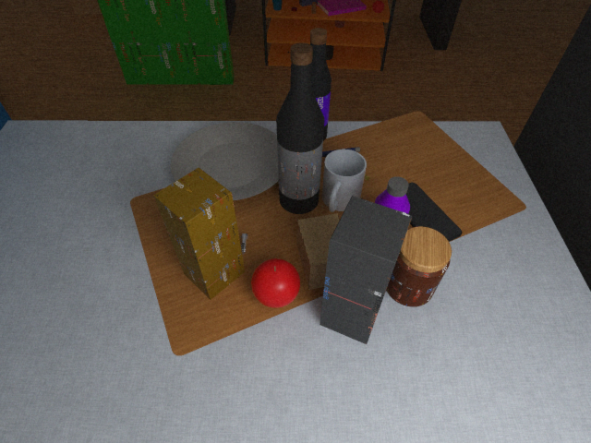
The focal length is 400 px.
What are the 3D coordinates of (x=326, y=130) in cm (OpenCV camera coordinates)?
(6.7, -19.8, 87.5)

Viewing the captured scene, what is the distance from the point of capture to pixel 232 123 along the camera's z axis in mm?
892

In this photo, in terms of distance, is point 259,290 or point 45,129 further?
point 45,129

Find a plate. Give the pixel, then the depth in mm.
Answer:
(231, 157), 845 mm

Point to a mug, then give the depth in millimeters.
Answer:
(340, 184), 697 millimeters

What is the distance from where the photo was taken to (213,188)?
0.525 meters

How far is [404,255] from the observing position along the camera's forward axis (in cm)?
55.9

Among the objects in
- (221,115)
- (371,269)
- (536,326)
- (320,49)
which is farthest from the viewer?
(221,115)

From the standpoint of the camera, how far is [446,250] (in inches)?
22.13

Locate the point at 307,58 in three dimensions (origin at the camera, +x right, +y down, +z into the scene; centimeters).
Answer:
(1.7, -22.0, 54.2)

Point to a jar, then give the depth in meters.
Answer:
(419,267), 0.549 meters

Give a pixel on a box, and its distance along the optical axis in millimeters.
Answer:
(202, 231), 522 millimeters

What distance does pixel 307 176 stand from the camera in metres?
0.679

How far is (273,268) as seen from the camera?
0.594 metres

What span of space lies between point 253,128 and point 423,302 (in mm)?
512

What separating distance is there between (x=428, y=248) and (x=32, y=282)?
62.5 cm

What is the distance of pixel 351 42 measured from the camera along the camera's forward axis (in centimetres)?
239.0

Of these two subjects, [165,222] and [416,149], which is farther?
[416,149]

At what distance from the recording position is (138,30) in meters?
2.135

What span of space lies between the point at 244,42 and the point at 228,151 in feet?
7.030

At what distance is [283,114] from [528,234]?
48.9 cm
